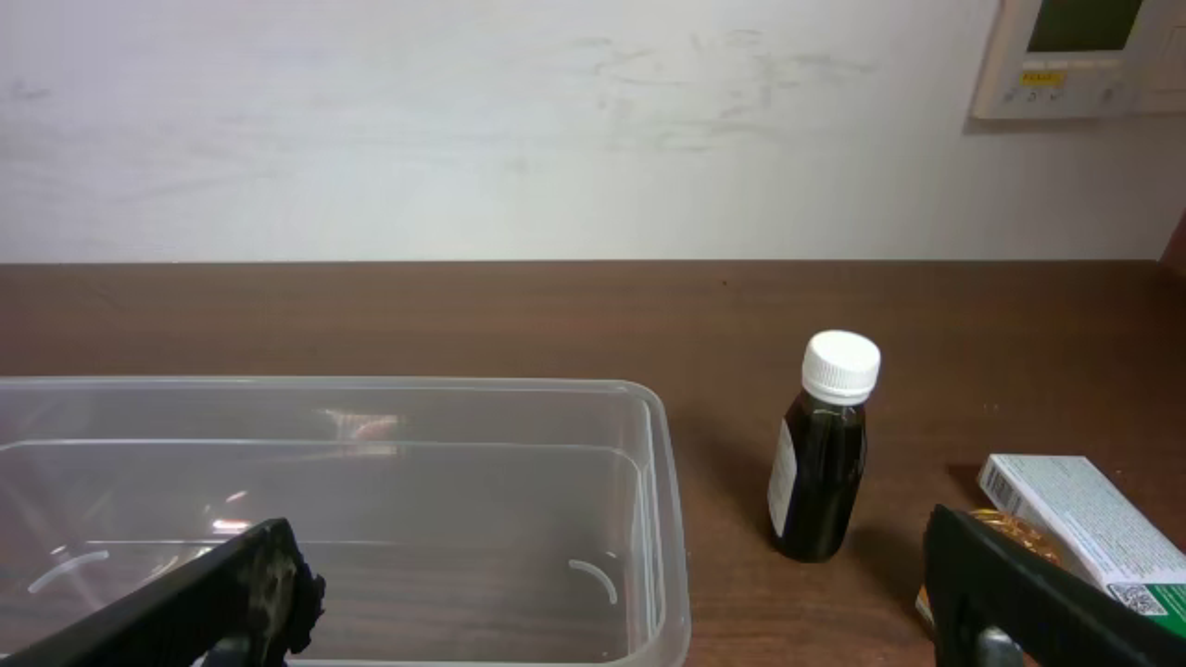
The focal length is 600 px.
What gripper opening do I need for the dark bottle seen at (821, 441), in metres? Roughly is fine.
Around 0.04 m
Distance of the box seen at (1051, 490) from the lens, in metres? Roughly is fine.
Around 0.30 m
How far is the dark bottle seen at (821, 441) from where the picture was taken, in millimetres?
Around 268 mm
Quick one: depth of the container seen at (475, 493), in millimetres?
Around 293 mm
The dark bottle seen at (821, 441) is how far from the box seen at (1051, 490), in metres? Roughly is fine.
Around 0.14 m
